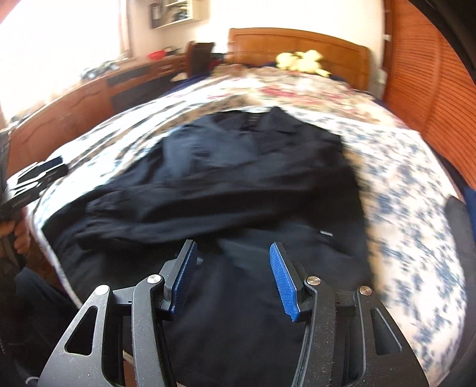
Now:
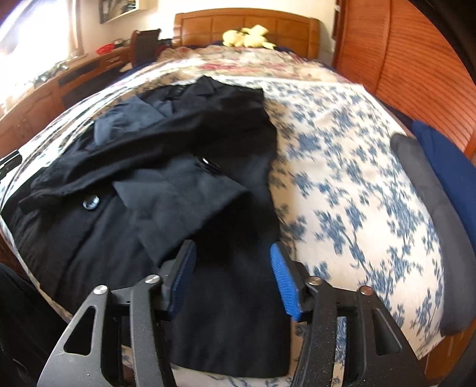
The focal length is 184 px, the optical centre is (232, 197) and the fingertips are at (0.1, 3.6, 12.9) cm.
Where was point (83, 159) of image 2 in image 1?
[170, 200]
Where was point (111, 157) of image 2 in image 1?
[209, 204]
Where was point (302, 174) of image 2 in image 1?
[382, 241]
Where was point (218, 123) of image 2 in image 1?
[320, 182]
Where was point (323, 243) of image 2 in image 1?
[397, 307]
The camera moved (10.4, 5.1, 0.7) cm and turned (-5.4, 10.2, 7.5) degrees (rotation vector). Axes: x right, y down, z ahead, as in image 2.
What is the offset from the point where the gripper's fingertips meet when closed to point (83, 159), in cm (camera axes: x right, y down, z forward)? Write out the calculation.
In image 1: (170, 200)
Lens distortion: too large to triangulate
Depth ~ 20.1 cm
Right of the camera ~ -22.1 cm
Down from the camera ~ -5.5 cm
From the fingertips = (right, down, depth) - fingertips = (-22.1, -5.5, 20.1) - (0.1, 3.6, 12.9) = (-22.2, -9.1, 7.2) cm
If I closed now, would that point be between the fingertips? no
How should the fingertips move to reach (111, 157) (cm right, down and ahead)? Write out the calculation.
In image 1: (209, 204)
Lens distortion: too large to triangulate
Depth ~ 21.0 cm
Right of the camera ~ -16.8 cm
Down from the camera ~ -5.5 cm
From the fingertips = (right, down, depth) - fingertips = (-16.8, -5.5, 21.0) - (0.1, 3.6, 12.9) = (-16.9, -9.1, 8.1) cm
If I closed now, would that point be between the fingertips? no
